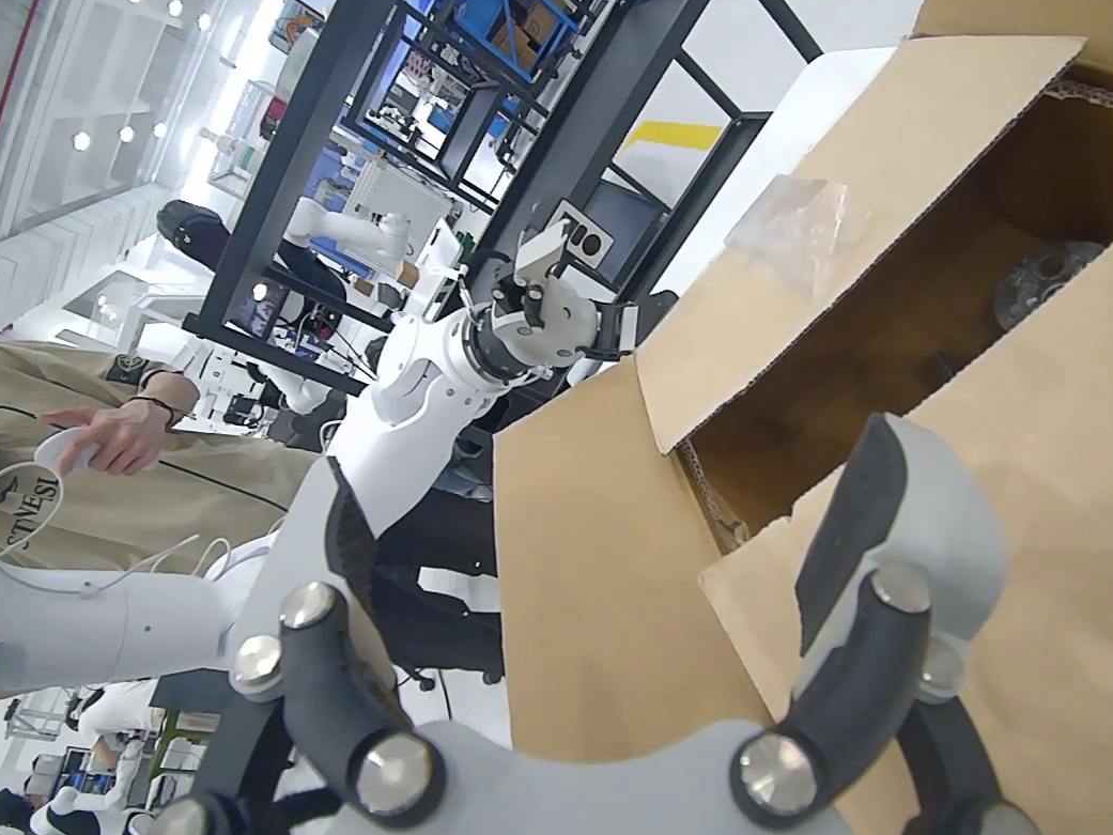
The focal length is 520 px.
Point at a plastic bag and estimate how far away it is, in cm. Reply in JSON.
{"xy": [797, 225], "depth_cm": 26.0}
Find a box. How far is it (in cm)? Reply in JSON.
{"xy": [616, 633], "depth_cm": 23.2}
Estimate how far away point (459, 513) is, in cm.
98.7
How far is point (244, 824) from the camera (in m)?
0.06
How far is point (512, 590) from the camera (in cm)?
27.0
